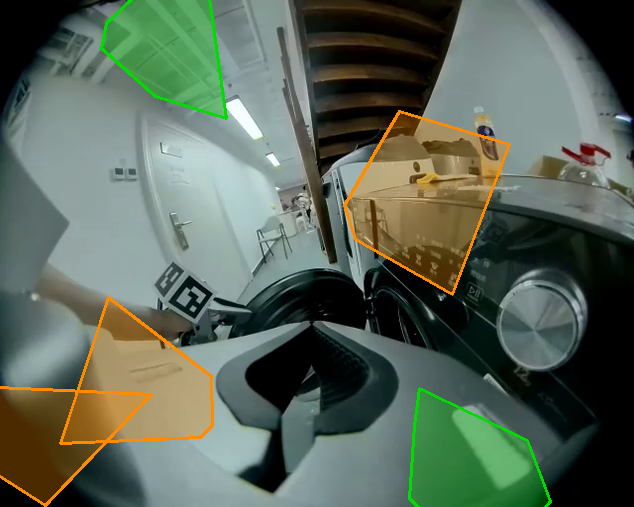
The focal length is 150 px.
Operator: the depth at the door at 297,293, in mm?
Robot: 348 millimeters from the camera.
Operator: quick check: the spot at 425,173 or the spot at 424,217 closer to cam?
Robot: The spot at 424,217, by the look of it.
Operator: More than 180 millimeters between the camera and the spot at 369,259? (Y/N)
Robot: Y
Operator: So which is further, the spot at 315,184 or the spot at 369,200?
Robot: I think the spot at 315,184.
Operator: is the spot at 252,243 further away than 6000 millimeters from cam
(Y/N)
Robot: N
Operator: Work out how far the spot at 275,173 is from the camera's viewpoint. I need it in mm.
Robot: I'd estimate 3897 millimeters.
